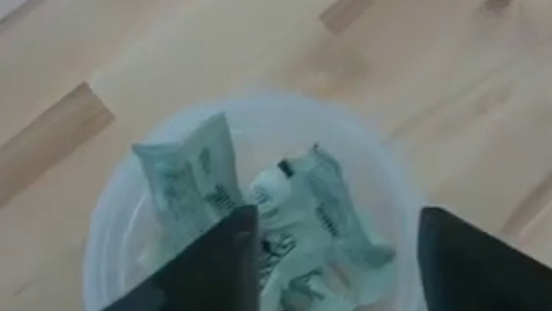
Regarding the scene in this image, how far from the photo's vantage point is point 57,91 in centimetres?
24.1

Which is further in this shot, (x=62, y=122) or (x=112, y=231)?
(x=62, y=122)

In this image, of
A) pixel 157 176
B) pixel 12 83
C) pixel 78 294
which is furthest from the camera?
pixel 12 83

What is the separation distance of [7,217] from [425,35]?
191 millimetres

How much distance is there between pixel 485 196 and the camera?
223mm

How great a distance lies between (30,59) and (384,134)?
0.516 feet

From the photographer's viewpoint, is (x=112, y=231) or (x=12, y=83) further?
(x=12, y=83)

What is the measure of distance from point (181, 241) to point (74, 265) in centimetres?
6.2

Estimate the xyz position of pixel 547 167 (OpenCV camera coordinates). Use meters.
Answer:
(0.111, 0.005, 0.224)

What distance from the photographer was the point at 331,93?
23.6 centimetres

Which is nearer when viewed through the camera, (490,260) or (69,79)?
(490,260)

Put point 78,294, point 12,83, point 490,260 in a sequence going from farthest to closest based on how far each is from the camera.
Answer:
point 12,83 → point 78,294 → point 490,260

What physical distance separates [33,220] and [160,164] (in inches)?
3.47

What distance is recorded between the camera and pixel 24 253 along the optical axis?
8.93 inches

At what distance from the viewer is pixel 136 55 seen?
0.243m

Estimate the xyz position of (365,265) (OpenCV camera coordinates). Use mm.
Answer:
(31, 38, 191)

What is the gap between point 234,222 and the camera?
98 millimetres

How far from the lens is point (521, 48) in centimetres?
23.6

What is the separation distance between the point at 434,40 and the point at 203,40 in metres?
0.100

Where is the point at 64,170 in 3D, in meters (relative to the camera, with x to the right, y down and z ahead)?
(-0.088, 0.006, 0.233)

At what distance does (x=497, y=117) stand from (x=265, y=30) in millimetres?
106

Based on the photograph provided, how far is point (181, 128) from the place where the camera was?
181 millimetres

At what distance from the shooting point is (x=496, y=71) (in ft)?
0.769
